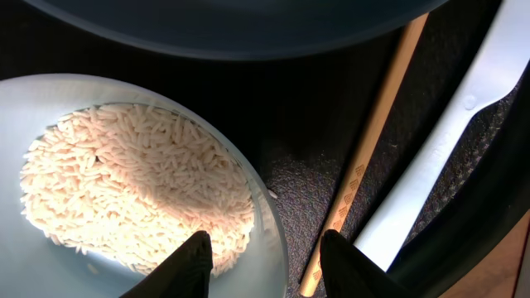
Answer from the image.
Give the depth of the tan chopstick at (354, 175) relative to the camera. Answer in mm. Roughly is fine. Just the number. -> 121
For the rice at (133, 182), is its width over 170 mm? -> No
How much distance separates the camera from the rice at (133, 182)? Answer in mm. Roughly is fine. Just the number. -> 111
